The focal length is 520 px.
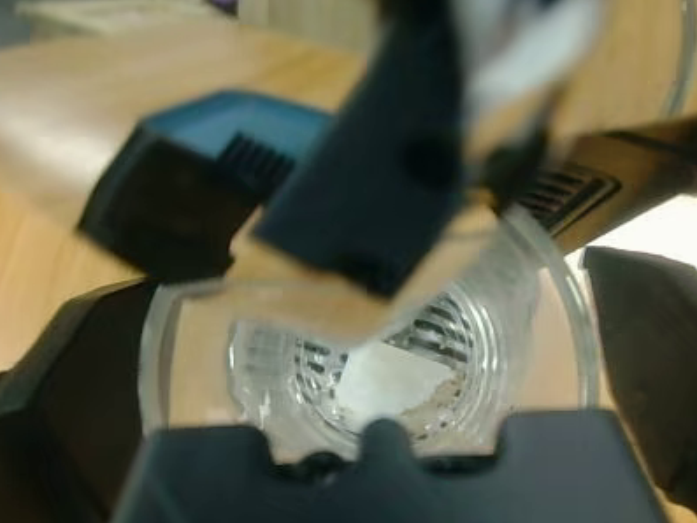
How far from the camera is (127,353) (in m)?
0.10

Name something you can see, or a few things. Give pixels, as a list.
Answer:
- clear cup [367,357]

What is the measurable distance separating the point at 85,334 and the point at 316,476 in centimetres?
5.4

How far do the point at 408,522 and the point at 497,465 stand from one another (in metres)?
0.01

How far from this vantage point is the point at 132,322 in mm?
100

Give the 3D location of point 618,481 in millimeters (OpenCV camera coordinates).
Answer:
(26, 21, 47)

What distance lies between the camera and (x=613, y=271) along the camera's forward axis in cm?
10.3

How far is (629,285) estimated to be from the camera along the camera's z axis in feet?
0.32

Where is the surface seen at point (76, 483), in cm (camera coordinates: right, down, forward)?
(-4.2, 3.4, 7.9)

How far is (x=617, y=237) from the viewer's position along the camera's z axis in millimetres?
184

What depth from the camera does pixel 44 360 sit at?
80mm

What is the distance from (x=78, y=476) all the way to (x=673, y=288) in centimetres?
10.1

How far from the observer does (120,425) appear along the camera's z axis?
0.301 ft

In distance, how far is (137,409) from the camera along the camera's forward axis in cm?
9.7

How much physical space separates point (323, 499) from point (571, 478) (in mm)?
24
